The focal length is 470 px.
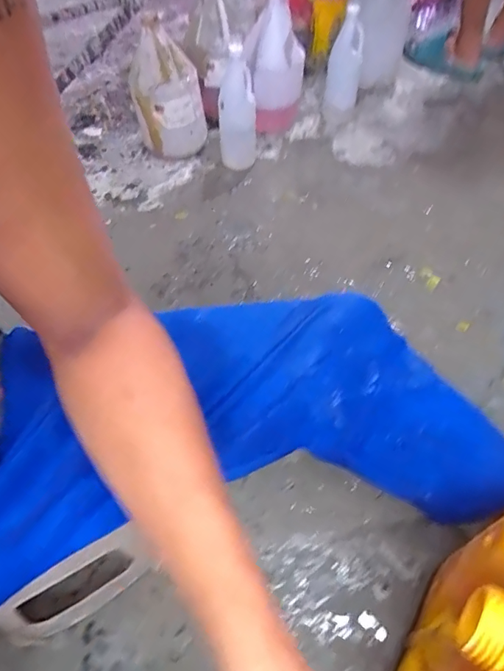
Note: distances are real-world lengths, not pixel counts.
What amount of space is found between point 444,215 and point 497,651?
0.90 m

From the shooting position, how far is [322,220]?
1.05 meters

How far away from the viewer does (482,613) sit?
0.39 metres

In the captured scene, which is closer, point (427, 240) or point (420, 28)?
point (427, 240)

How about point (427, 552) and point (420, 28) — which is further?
point (420, 28)

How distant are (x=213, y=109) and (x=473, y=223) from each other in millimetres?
744

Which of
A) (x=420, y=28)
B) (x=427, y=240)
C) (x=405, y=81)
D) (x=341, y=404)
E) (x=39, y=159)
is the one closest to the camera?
(x=39, y=159)

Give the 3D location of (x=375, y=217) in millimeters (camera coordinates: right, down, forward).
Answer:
(285, -272, 1086)

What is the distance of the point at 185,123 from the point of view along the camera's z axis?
106.6cm

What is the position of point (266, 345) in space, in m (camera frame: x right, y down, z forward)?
(0.013, 0.009, 0.429)

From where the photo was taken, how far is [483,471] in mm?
516

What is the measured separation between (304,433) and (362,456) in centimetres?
6.9

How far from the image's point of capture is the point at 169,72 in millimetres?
1002

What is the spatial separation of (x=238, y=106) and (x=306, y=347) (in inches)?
32.14

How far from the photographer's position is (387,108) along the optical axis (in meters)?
1.39

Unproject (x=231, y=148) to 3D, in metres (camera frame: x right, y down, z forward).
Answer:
(-0.048, -0.435, 1.091)

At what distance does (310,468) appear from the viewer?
706mm

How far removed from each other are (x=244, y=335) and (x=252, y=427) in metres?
0.09

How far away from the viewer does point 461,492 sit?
0.51 m

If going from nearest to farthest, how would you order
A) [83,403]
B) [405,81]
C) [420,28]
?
[83,403] → [405,81] → [420,28]

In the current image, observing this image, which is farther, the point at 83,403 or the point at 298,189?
the point at 298,189

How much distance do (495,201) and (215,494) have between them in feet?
3.35

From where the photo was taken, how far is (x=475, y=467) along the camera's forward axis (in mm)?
514
